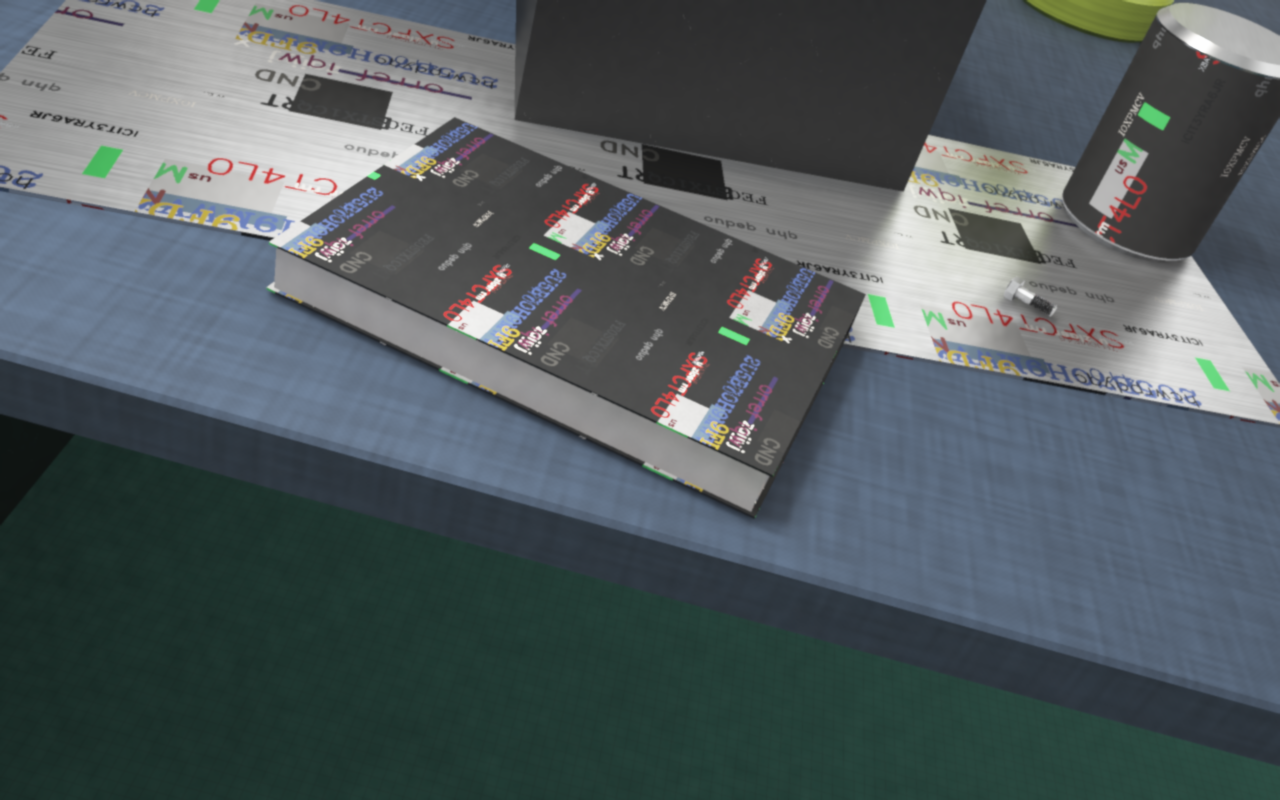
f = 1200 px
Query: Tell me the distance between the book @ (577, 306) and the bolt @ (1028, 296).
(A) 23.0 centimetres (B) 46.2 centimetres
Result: (A) 23.0 centimetres
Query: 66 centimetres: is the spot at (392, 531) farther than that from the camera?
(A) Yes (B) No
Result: (A) Yes
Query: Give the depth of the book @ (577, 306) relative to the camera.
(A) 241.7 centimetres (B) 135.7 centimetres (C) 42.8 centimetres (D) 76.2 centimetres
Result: (C) 42.8 centimetres
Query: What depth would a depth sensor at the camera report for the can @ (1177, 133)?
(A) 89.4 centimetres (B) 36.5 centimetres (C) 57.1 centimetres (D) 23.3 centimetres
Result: (C) 57.1 centimetres
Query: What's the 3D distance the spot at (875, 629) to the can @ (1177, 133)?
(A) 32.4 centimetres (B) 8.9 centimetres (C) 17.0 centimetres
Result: (A) 32.4 centimetres
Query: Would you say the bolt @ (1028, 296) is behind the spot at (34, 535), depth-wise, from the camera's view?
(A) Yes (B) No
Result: (B) No
